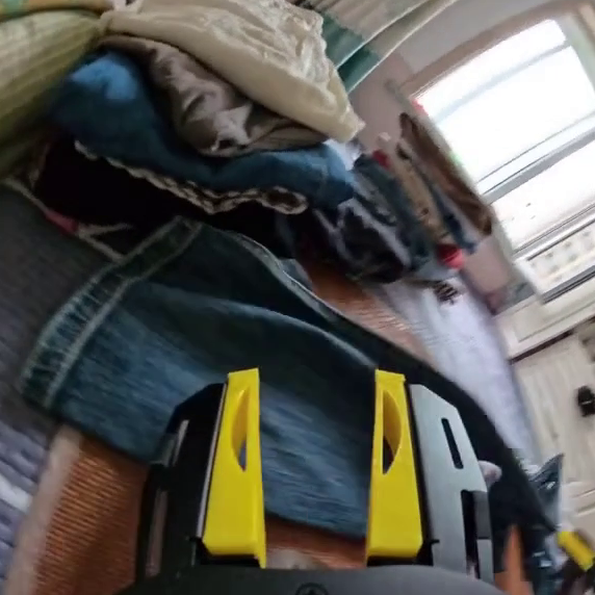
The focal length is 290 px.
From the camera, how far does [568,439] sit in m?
1.467

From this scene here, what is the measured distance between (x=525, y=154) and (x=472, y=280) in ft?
5.067

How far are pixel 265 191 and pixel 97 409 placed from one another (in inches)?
10.30

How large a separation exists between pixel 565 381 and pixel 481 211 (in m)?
2.168

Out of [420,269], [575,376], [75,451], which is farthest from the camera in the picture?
[575,376]

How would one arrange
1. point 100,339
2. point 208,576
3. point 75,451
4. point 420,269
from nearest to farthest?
point 208,576, point 75,451, point 100,339, point 420,269

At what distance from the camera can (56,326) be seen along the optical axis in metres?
0.197

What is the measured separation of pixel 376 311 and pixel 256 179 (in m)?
0.446

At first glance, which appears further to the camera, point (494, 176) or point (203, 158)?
point (494, 176)

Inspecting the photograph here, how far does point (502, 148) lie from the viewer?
96.29 inches

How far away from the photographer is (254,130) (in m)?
0.273

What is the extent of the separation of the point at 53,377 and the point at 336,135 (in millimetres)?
381

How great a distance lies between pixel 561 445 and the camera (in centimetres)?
148.2

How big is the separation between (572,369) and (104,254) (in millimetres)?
3029

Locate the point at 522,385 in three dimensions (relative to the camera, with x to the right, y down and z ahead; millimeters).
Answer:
(2042, 676, 2088)

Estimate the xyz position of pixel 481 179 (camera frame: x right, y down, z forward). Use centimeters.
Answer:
(187.6, -135.9, 269.1)

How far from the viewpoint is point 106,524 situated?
0.439 feet

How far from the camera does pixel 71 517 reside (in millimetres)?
122

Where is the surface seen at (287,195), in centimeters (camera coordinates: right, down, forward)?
(-1.1, -11.5, 32.5)

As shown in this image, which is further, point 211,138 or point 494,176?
point 494,176

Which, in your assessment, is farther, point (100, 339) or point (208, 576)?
point (100, 339)

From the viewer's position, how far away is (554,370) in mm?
1921

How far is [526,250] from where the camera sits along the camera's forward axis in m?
2.785
